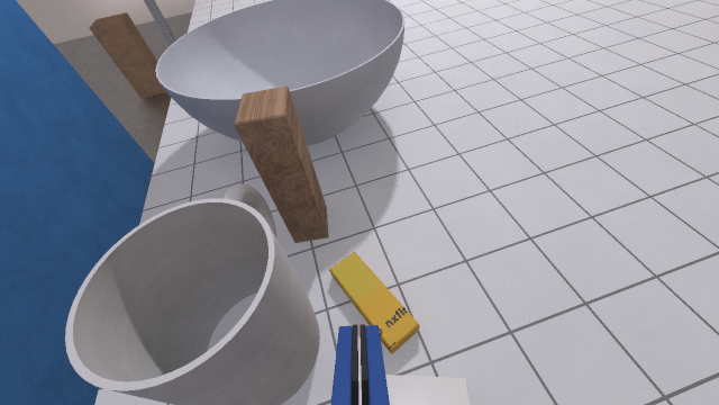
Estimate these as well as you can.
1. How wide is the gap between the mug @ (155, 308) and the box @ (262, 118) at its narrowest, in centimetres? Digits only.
0.4
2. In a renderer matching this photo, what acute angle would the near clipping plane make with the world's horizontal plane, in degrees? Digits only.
41
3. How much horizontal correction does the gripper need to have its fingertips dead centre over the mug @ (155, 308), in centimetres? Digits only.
6.5
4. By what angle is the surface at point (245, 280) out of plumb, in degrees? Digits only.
4
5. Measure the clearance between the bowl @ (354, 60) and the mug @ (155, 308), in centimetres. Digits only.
5.8
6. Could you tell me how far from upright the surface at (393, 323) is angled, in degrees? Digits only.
90
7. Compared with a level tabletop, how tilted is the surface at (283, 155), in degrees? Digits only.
90
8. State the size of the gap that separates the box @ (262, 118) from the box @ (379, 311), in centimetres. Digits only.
2.8
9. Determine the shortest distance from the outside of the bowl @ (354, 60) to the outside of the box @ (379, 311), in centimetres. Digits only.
9.7
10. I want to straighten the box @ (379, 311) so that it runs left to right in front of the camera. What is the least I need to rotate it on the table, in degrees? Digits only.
53
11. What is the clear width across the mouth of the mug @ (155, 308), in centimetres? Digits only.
6.9
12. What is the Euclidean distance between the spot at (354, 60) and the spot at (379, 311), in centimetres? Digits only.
27.8
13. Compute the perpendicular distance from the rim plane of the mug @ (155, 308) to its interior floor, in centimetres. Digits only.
8.5
